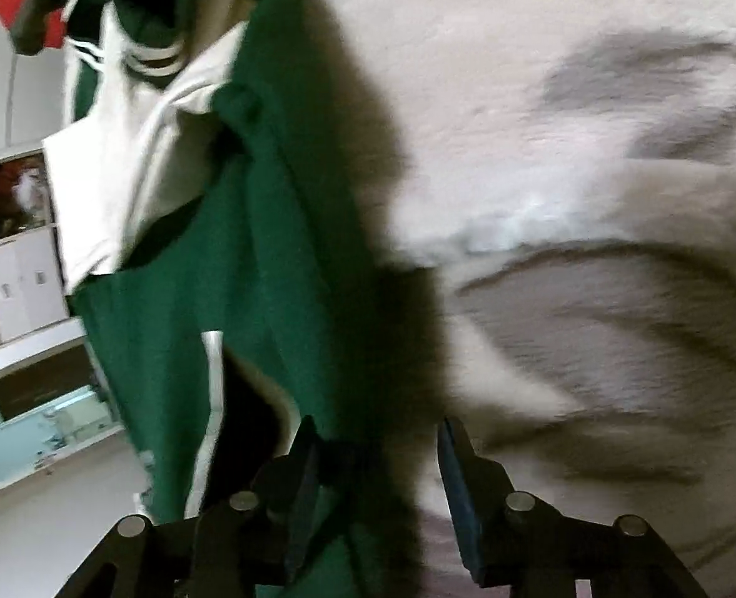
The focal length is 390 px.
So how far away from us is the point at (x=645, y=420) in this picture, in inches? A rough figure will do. The point at (x=645, y=420) sits about 4 inches away.
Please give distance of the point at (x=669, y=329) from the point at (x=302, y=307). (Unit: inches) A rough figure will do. About 4 inches.
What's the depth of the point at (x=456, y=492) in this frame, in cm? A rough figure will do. Estimated at 9 centimeters.
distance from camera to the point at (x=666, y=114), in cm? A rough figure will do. 7 centimeters, roughly.
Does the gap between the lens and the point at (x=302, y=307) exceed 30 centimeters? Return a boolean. False
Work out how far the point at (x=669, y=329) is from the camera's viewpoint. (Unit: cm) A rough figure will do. I'd estimate 8 centimeters.
